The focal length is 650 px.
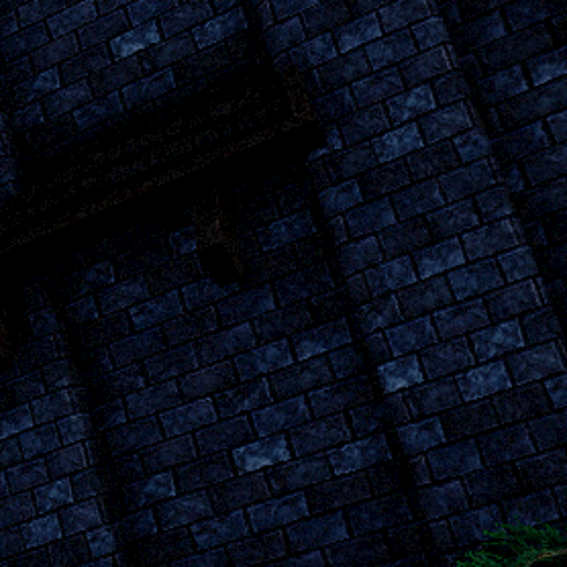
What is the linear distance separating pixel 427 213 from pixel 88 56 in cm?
272

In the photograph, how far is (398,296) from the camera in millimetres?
3798

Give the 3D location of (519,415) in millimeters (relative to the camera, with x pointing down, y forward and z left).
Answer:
(738, 3489, -1301)

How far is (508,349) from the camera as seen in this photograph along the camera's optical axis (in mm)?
3583

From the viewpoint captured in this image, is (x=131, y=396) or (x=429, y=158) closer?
(x=429, y=158)

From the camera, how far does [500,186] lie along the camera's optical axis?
3809 millimetres

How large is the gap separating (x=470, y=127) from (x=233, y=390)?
6.95ft

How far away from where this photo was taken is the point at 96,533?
3927 millimetres

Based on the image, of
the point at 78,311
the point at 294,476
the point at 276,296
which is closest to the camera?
the point at 294,476

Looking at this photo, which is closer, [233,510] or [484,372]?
[484,372]

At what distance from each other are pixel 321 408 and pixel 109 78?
2.76 m

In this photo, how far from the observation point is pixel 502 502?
134 inches

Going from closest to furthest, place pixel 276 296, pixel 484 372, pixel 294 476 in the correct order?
pixel 484 372 < pixel 294 476 < pixel 276 296

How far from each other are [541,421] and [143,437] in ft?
8.08

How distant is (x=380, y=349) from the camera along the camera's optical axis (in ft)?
12.3

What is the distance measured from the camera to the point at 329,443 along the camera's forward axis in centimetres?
391

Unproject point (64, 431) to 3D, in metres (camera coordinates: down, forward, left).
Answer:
(0.97, 4.13, 1.40)

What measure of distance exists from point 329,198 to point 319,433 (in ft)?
4.68

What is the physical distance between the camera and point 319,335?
13.4 feet

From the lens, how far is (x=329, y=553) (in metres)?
3.76

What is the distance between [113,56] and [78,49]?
0.92 ft

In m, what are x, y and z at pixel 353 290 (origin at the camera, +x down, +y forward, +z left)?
(0.07, 3.89, -0.42)

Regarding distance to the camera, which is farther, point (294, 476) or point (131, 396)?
point (131, 396)
